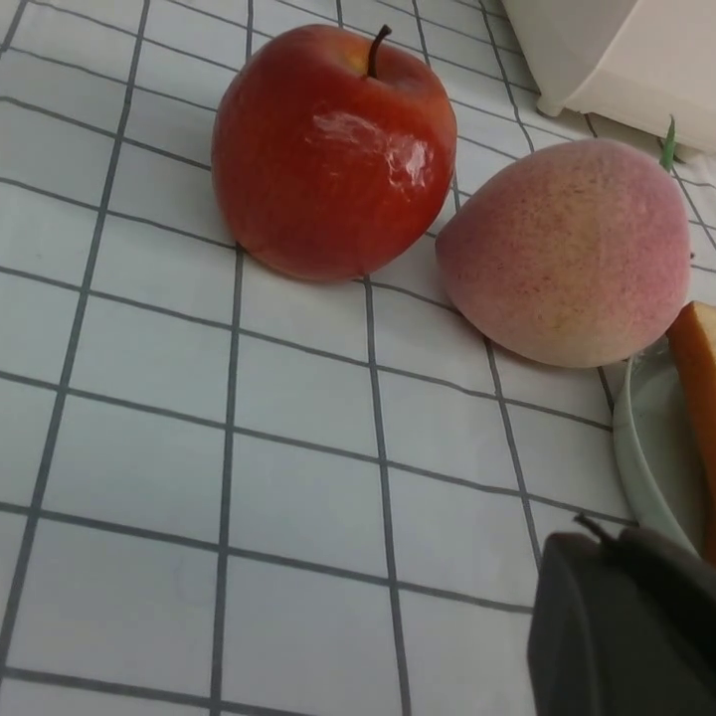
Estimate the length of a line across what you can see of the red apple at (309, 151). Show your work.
Physical span ≈ 7.2 cm
Edges: (212, 149), (453, 156)
Span in the image = √((453 - 212)² + (156 - 149)²) = 241 px
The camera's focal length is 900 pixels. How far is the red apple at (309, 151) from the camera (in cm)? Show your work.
Distance = focal length × physical span / span in the image = 900 × 7.2 / 241 = 26.9 cm
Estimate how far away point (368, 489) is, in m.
0.25
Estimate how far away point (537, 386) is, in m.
0.30
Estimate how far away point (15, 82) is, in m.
0.31
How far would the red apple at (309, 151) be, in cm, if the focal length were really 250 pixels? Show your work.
Distance = focal length × physical span / span in the image = 250 × 7.2 / 241 = 7.5 cm
